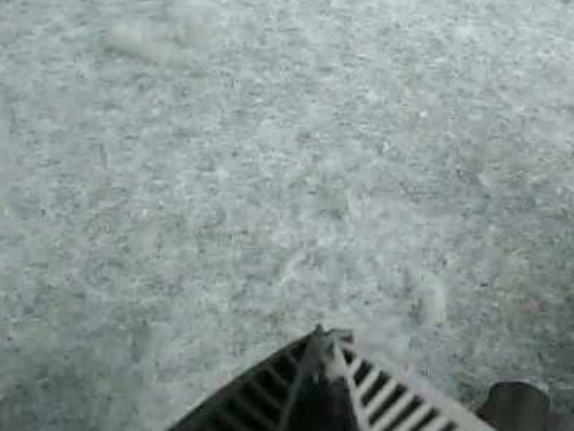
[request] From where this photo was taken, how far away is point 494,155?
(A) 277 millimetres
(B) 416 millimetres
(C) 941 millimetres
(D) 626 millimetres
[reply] (A) 277 millimetres
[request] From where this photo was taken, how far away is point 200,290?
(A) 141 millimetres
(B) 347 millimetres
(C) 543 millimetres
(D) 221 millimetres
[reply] (D) 221 millimetres
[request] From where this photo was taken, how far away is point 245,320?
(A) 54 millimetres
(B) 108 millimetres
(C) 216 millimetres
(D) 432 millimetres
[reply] (C) 216 millimetres
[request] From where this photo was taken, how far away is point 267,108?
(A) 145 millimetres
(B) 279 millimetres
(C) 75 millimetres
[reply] (B) 279 millimetres
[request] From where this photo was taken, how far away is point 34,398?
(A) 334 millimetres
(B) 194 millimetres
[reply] (B) 194 millimetres
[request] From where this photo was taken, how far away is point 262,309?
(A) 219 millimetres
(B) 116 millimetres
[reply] (A) 219 millimetres
